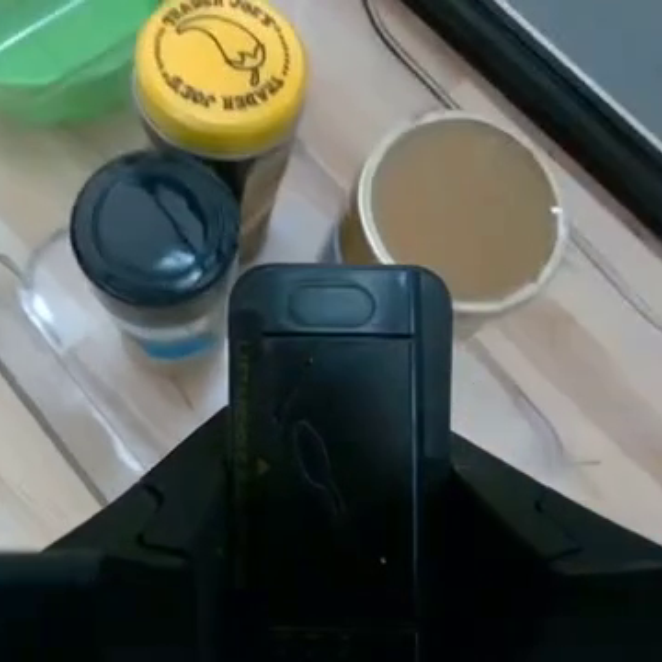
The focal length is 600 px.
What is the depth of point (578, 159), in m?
0.30
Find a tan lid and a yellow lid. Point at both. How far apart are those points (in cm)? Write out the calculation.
Tan lid: at (458, 208), depth ~ 16.1 cm
Yellow lid: at (216, 74), depth ~ 16.3 cm
Difference across the image ~ 7.5 cm
Depth difference = 16.3 - 16.1 = 0.2 cm
Straight-line distance = sqrt(difference across the image**2 + depth difference**2) = sqrt(7.5**2 + 0.2**2) = 7.5 cm
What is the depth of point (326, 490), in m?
0.08
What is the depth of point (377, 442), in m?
0.08
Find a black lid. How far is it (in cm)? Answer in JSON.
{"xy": [155, 232], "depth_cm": 15.5}
